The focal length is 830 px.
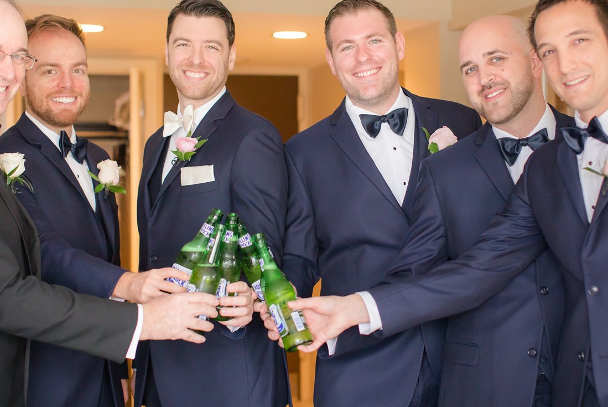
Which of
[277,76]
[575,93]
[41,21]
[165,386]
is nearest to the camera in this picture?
[575,93]

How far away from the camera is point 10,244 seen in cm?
229

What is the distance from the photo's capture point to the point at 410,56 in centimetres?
625

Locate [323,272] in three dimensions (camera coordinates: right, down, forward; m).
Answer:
(0.07, 0.24, 2.90)

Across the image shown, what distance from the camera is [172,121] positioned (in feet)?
9.40

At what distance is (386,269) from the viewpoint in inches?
109

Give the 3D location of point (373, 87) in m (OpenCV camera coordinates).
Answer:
(0.25, -0.42, 2.98)

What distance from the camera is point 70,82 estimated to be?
3166 millimetres

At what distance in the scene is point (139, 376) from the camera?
2845 mm

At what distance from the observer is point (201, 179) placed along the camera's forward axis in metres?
2.74

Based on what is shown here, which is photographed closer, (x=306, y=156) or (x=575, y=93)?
(x=575, y=93)

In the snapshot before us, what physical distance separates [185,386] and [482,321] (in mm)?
980

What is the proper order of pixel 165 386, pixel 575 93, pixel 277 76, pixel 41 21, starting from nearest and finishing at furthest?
1. pixel 575 93
2. pixel 165 386
3. pixel 41 21
4. pixel 277 76

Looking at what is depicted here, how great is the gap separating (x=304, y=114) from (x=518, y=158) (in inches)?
230

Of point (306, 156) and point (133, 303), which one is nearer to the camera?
point (133, 303)

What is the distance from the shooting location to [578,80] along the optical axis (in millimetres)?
2233

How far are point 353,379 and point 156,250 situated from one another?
785 mm

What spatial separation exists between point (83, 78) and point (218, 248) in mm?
1128

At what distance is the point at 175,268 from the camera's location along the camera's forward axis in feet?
8.20

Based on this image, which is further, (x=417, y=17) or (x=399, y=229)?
(x=417, y=17)

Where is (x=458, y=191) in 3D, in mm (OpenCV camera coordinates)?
(498, -39, 2656)

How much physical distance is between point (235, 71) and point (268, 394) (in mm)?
6279

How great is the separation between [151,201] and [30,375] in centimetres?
70
